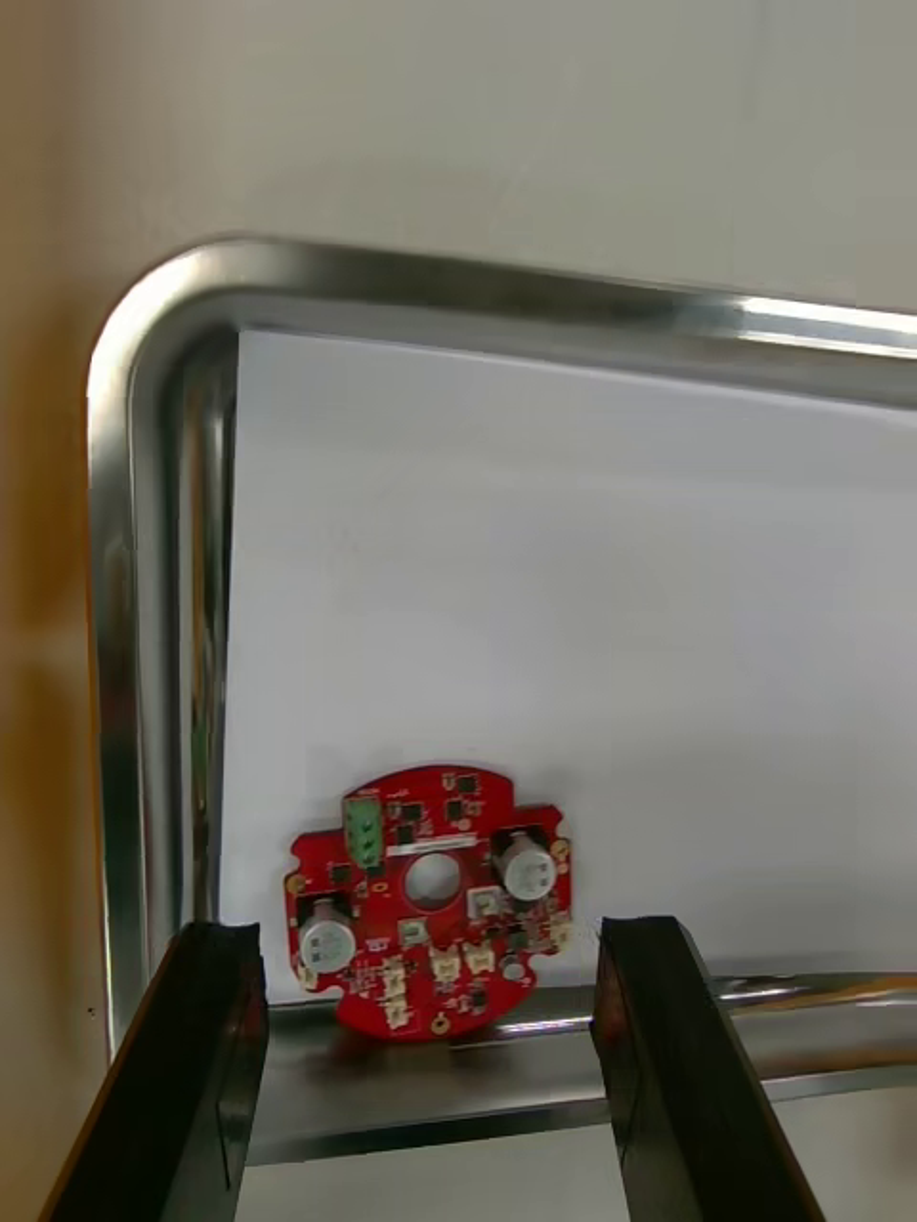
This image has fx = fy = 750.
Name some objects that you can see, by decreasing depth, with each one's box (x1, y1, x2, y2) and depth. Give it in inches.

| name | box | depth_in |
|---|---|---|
| red circuit board | [285, 766, 571, 1041] | 9.4 |
| white paper sheet | [222, 334, 917, 1001] | 9.4 |
| metal tray | [88, 237, 917, 1161] | 6.8 |

